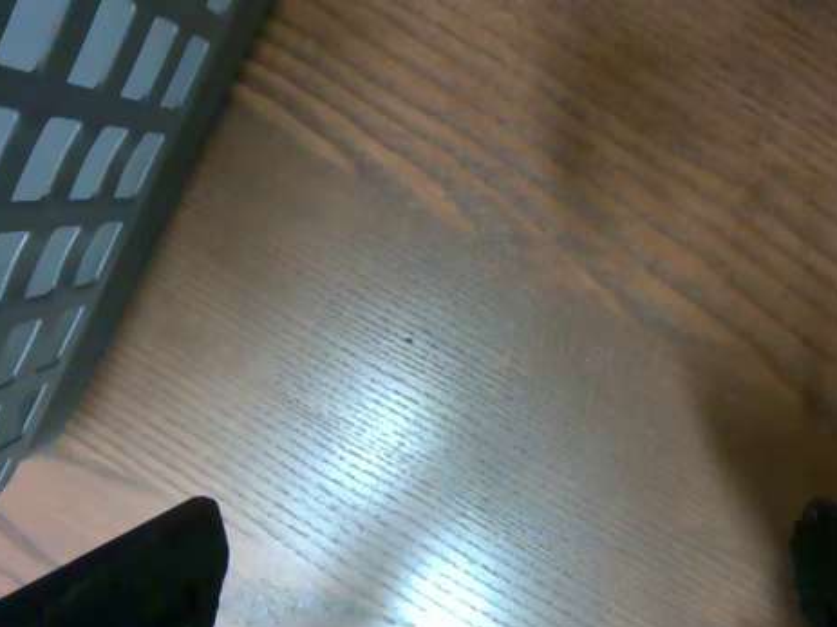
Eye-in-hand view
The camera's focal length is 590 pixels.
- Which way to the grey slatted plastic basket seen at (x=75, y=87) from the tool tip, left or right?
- Left.
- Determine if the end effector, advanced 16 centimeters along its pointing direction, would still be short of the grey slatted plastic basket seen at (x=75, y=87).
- No.
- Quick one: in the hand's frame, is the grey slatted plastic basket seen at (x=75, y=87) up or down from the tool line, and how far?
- Up: 6.2 centimeters.
